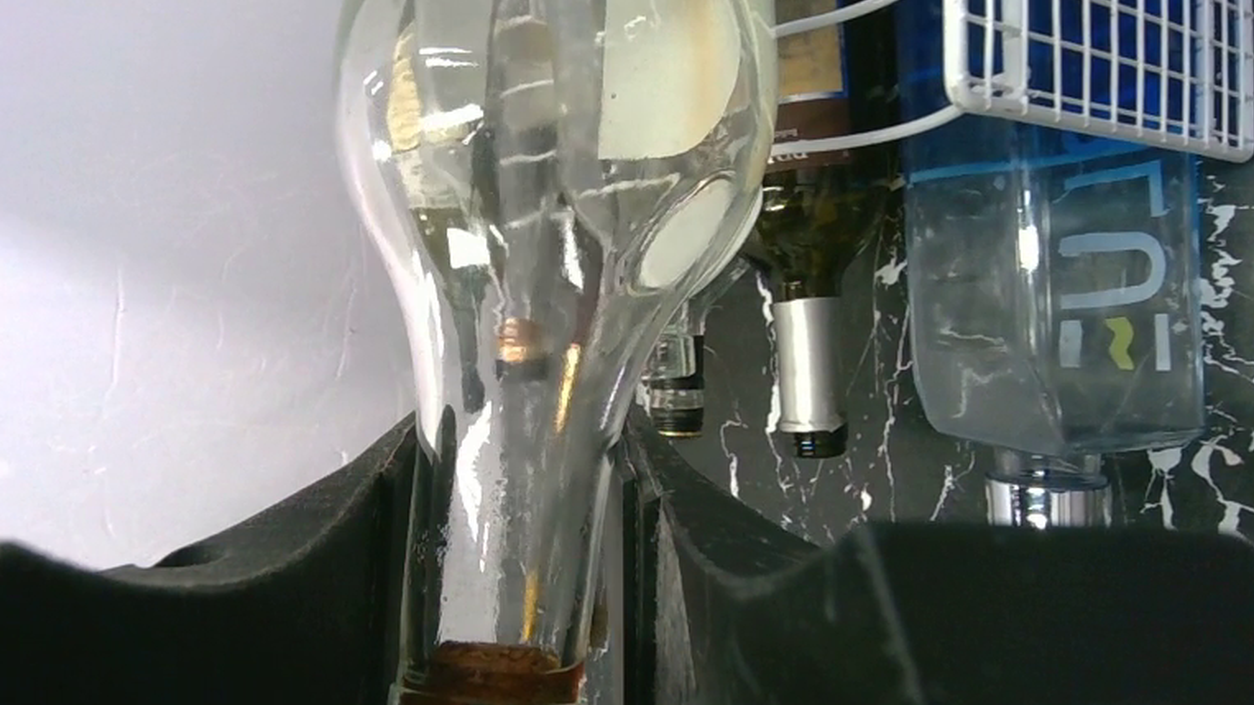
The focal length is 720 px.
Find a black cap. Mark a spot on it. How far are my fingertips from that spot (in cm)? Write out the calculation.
Where the fingertips would meet: at (522, 427), depth ≈ 14.9 cm
Black cap: at (817, 442), depth ≈ 30.8 cm
Forward = object depth − fingertip depth = 30.8 − 14.9 = 15.9 cm
Right of the fingertips ≈ 11.9 cm
Down from the fingertips ≈ 2.6 cm
Distance = √(forward² + right² + down²) = √(15.9² + 11.9² + 2.6²) = 20.0 cm
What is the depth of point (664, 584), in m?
0.077
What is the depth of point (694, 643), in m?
0.062
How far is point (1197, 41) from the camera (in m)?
0.201
